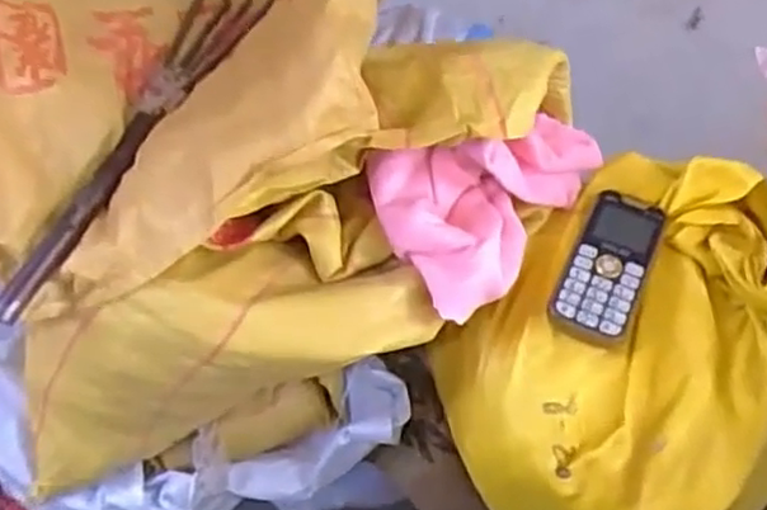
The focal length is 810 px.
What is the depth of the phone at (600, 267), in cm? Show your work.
Edge pixels: (633, 201), (580, 337)
True size parallel to the image plane ≈ 10.7 cm
Size in pixels = sqrt((633 - 580)^2 + (337 - 201)^2) = 146 px
Distance = focal length * true size / size in pixels = 810 * 10.7 / 146 = 59.4 cm
